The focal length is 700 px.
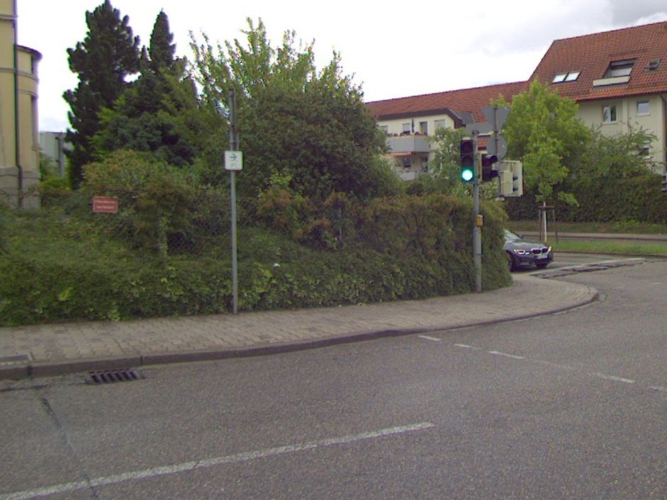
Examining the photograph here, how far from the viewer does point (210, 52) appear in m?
16.7

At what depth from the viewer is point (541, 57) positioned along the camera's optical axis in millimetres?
53596

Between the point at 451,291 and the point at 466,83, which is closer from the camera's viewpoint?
the point at 451,291

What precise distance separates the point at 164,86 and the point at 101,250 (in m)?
10.4

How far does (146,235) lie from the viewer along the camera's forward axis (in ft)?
32.6

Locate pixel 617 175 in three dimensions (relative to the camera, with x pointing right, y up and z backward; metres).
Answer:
(16.79, 4.21, -39.81)

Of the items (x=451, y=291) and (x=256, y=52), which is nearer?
(x=451, y=291)

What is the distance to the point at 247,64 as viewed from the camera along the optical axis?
15287mm

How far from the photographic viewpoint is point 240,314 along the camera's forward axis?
9.55 meters

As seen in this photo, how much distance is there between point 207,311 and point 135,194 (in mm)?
1810

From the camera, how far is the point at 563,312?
1067 cm

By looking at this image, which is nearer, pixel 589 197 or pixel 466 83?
pixel 589 197

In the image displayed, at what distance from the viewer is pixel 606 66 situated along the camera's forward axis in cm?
4913

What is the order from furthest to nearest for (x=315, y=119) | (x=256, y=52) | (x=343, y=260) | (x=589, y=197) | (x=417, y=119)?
(x=417, y=119) → (x=589, y=197) → (x=256, y=52) → (x=315, y=119) → (x=343, y=260)

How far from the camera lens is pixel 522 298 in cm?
1202

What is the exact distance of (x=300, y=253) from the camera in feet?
36.3

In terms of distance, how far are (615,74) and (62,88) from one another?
37.3 metres

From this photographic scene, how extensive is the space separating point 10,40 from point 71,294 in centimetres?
1494

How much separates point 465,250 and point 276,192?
457 centimetres

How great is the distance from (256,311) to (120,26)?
51.7 feet

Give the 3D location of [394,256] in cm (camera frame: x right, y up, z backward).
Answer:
(107, -12, -1216)

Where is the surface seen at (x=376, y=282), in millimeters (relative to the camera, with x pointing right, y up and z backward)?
(743, -519, -11743)

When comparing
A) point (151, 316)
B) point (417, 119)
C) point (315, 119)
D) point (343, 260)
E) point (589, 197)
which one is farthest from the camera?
point (417, 119)
